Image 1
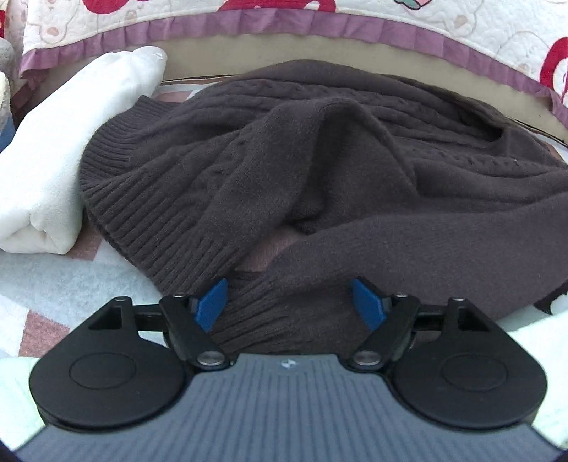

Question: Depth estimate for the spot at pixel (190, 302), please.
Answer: 103mm

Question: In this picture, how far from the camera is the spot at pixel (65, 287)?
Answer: 183mm

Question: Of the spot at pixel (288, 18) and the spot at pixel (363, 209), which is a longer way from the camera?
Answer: the spot at pixel (288, 18)

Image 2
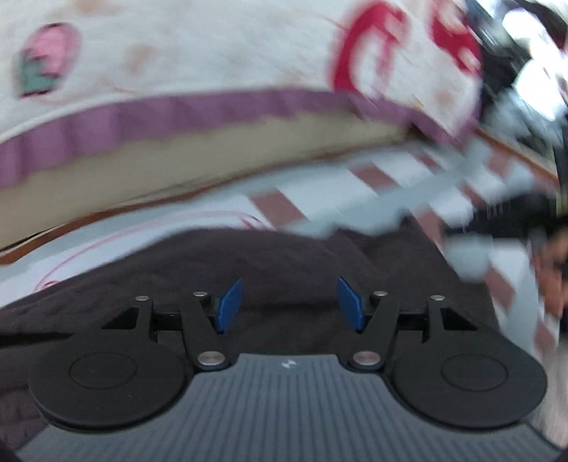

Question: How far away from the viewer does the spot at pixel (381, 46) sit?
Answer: 326mm

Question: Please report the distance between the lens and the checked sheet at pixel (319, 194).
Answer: 429mm

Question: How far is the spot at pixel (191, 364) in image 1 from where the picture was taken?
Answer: 62mm

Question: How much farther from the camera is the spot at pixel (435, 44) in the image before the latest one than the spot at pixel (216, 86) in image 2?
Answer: 62mm

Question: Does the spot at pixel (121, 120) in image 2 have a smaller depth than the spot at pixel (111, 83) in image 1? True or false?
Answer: true

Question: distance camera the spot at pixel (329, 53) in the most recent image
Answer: 294mm

